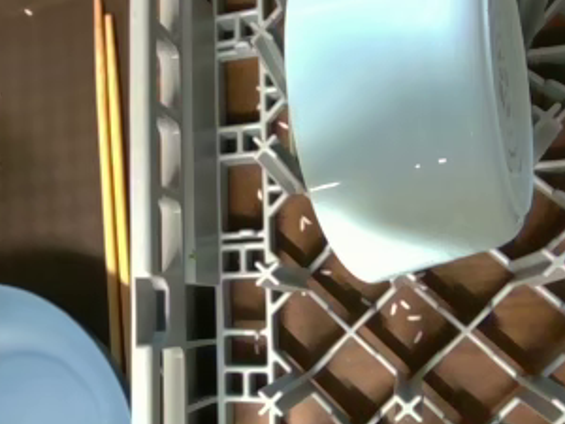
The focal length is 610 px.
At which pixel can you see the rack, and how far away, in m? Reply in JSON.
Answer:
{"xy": [202, 298], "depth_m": 0.334}

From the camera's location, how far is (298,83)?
17.4 cm

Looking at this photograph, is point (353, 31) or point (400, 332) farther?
point (400, 332)

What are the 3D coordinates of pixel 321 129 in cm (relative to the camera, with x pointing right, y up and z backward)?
(1.0, 2.2, -17.4)

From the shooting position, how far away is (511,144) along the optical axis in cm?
18.7

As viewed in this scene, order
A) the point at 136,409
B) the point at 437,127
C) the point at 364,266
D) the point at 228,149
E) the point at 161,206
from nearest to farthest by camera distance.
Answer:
the point at 437,127, the point at 364,266, the point at 136,409, the point at 161,206, the point at 228,149

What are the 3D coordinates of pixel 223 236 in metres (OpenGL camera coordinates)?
(-0.034, -0.014, -0.340)

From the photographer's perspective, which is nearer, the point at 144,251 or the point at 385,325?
the point at 144,251

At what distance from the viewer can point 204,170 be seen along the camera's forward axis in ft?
1.080

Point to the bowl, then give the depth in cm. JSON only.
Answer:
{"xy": [409, 89], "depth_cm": 17.0}

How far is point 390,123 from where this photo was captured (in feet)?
0.564

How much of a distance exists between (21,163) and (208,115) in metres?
0.141

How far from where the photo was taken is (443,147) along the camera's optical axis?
17.3cm

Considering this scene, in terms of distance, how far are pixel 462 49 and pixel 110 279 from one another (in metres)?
0.255

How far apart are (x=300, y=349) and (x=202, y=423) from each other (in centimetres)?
6.7

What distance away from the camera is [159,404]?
25.8cm

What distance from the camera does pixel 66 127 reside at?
1.255 ft

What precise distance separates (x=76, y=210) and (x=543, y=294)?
26.2cm

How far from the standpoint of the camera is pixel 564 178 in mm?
320
